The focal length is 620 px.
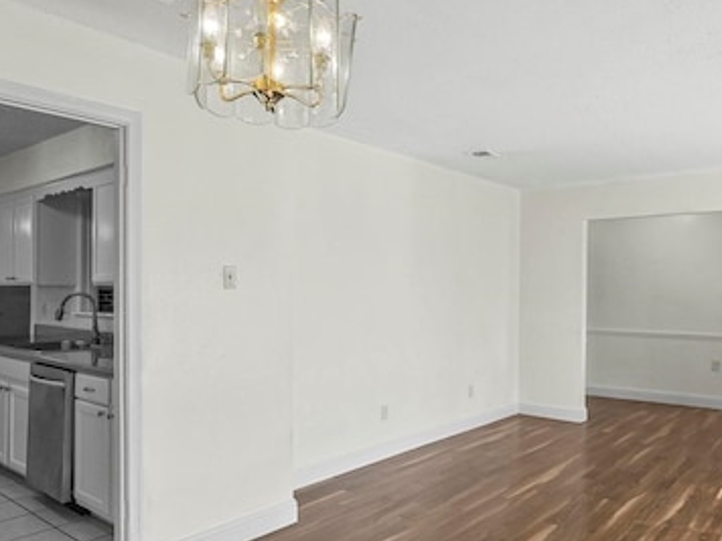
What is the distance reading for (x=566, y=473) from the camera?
441 centimetres

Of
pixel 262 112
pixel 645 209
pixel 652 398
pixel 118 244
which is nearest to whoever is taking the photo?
pixel 262 112

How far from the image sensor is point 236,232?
342 centimetres

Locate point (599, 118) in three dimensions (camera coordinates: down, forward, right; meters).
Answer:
(-0.98, 3.85, 1.54)

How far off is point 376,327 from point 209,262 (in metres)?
1.97

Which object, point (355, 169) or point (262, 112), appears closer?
point (262, 112)

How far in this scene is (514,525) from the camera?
3.48 m

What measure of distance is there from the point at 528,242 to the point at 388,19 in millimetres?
4406

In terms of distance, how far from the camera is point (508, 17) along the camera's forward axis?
2507mm

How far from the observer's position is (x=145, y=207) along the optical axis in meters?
3.06

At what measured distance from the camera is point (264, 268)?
3572mm

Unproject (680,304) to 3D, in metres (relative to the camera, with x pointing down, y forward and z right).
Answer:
(0.42, 7.10, 3.88)

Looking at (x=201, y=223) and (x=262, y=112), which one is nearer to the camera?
(x=262, y=112)

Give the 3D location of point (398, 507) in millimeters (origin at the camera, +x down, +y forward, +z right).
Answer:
(1479, 3860, 246)

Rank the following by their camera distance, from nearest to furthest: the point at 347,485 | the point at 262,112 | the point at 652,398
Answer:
1. the point at 262,112
2. the point at 347,485
3. the point at 652,398

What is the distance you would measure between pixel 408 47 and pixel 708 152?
303 centimetres

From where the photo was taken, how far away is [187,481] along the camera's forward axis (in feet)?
10.5

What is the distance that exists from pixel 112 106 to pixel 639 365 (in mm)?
6590

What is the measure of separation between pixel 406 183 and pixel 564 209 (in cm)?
201

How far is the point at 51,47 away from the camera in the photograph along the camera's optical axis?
9.19ft

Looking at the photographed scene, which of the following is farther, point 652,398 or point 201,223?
point 652,398

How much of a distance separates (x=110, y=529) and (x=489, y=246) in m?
4.08

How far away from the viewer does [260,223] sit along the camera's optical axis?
3.55 m
